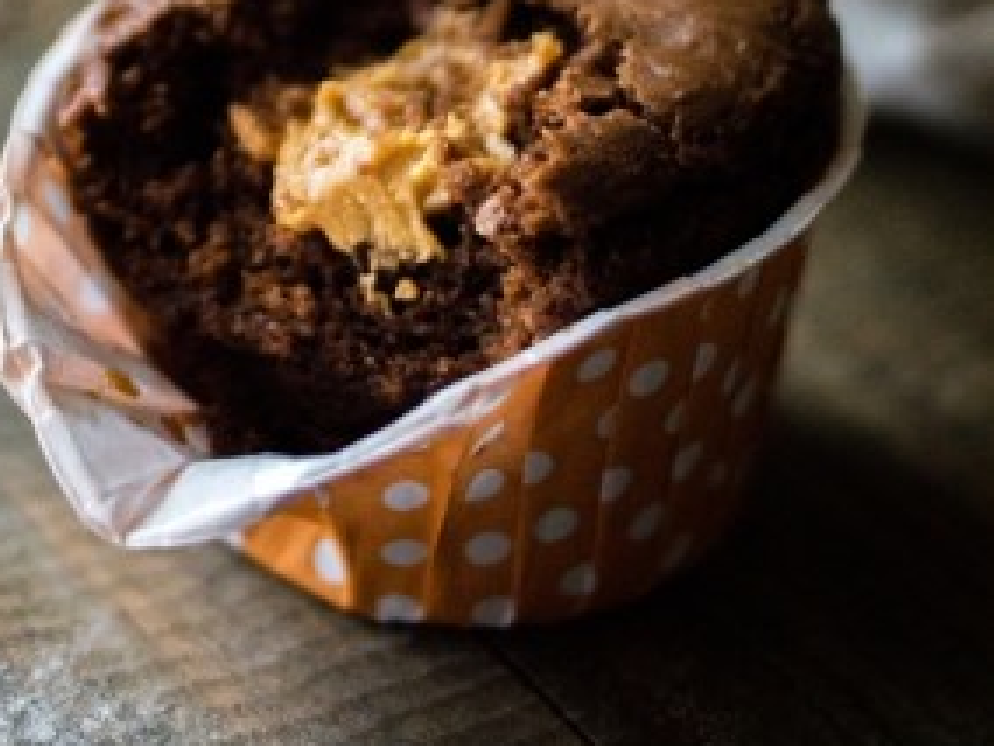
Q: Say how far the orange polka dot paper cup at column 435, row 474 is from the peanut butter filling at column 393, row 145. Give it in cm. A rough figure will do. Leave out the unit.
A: 3
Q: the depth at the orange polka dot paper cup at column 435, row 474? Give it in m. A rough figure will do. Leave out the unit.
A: 0.34
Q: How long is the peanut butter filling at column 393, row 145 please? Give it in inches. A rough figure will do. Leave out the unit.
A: 1
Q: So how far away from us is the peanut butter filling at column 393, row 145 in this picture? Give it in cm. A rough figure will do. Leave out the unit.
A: 34
